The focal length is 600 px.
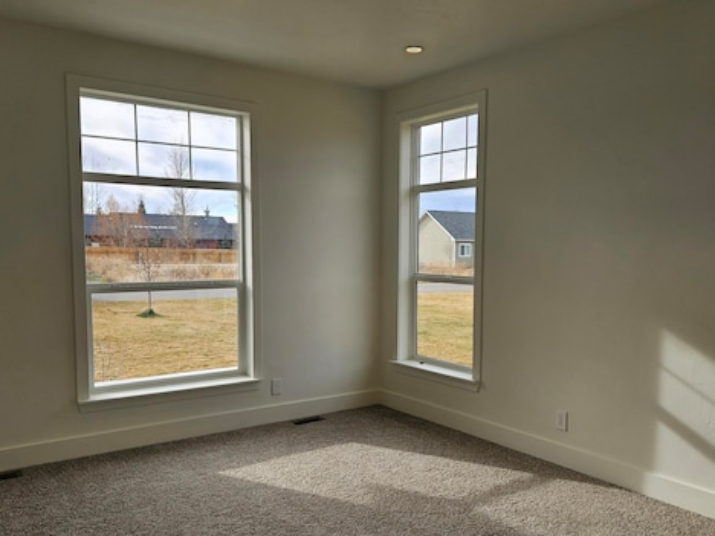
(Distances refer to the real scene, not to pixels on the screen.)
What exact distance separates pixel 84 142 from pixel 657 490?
4098mm

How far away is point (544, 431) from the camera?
381 centimetres

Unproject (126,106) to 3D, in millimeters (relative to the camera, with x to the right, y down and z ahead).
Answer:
(-1557, -1090, 4222)

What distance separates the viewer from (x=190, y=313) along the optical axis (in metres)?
4.49

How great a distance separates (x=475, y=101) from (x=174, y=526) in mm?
3311

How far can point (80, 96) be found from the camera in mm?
3993

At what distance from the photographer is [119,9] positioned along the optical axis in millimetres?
3525

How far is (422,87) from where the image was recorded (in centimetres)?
482

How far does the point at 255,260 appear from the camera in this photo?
15.2ft

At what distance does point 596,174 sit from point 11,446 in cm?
391

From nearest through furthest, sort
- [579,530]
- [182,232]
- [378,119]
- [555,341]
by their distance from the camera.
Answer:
[579,530] < [555,341] < [182,232] < [378,119]

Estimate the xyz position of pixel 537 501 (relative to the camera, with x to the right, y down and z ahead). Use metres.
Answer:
(0.98, 1.27, 3.15)

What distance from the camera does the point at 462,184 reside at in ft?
14.9

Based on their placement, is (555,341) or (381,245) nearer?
(555,341)

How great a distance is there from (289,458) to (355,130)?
2.74 metres

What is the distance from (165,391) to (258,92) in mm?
2294

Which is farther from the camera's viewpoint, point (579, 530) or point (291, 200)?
point (291, 200)

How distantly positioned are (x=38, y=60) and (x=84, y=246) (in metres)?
1.14

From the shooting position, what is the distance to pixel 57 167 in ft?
12.8

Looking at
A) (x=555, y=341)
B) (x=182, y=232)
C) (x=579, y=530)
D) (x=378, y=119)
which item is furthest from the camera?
(x=378, y=119)

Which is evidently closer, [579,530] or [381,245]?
[579,530]

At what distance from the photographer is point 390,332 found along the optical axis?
5.19m

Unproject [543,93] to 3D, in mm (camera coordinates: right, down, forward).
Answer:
(1191, -1111, 3832)
